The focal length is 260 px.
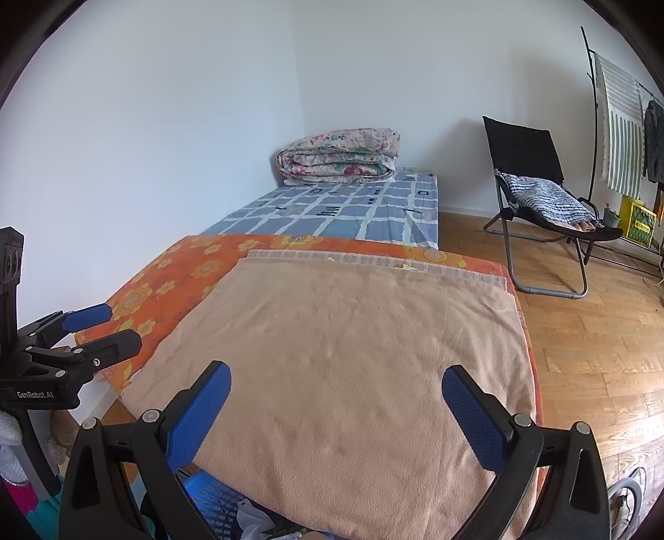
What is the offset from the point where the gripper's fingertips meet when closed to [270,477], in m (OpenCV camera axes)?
(-0.078, 0.190, 0.112)

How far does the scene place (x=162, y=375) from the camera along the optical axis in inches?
14.53

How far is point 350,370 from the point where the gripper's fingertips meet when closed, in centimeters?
24.7

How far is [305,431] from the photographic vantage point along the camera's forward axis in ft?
0.95

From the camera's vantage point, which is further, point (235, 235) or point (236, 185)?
point (236, 185)

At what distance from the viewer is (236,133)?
113.0 centimetres

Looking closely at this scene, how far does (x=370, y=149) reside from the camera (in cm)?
124.9

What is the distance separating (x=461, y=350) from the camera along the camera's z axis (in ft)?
1.19

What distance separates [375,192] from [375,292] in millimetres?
873

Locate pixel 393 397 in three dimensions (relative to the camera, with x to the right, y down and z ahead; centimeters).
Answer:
(8.0, 14.7, 31.8)

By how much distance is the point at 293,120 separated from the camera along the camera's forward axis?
5.205 ft

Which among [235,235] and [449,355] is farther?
[235,235]

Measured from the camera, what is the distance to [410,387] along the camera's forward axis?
0.33m

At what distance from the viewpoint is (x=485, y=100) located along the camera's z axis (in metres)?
1.17

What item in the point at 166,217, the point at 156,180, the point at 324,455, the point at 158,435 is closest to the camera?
the point at 158,435

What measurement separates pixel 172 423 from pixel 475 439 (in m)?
0.11

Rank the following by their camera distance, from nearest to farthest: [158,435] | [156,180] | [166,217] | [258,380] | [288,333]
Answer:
[158,435] → [258,380] → [288,333] → [156,180] → [166,217]

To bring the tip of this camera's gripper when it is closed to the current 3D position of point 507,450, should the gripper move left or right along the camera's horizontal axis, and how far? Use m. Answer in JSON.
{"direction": "right", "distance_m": 0.053}

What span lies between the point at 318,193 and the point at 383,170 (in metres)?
0.40

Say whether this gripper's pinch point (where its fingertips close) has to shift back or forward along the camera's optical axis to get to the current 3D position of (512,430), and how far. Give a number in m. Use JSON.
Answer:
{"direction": "back", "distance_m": 0.070}

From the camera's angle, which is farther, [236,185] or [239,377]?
[236,185]

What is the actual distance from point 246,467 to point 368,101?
2.04 metres

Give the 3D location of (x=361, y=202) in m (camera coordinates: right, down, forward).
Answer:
(0.121, -0.393, 1.107)

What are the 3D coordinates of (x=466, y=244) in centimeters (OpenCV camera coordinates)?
(76.4, -25.8, 132.7)

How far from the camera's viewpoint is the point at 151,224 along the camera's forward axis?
808 mm

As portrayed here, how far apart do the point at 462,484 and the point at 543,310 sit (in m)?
0.98

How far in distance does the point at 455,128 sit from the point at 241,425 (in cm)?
194.9
